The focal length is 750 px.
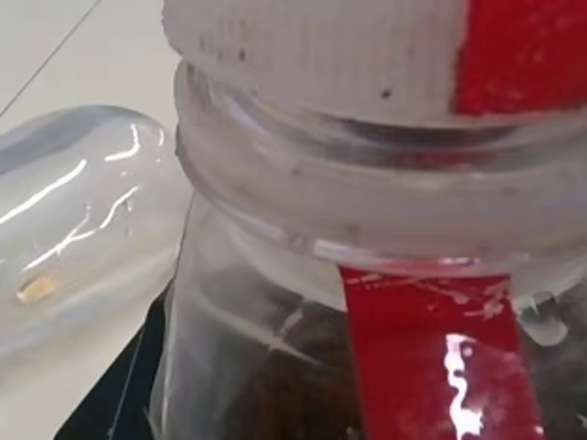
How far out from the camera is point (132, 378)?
0.229 feet

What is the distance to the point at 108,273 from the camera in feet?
0.836

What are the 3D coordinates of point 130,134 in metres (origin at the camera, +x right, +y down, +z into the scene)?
(-0.055, -0.029, 0.257)

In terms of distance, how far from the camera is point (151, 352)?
7.1cm

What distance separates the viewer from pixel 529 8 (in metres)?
0.064

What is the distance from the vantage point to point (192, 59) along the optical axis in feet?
0.208

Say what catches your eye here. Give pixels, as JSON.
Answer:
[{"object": "clear rounded vessel", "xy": [47, 256]}]

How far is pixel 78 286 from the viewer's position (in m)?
0.252

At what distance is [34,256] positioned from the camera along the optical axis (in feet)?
0.791

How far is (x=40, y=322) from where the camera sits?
0.252 m
